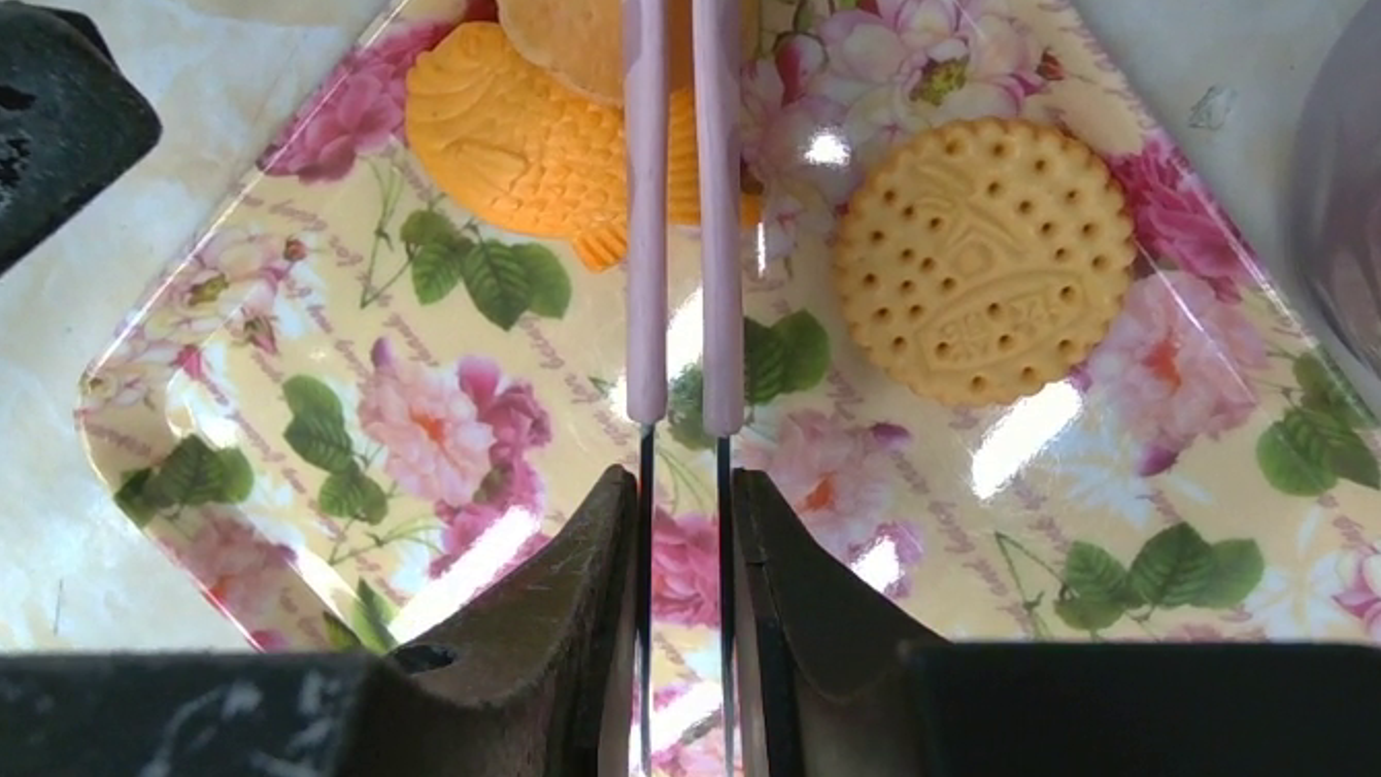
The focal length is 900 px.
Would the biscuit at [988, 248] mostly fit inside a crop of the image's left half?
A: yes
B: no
B: no
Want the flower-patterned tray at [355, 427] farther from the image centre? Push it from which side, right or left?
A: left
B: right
B: right
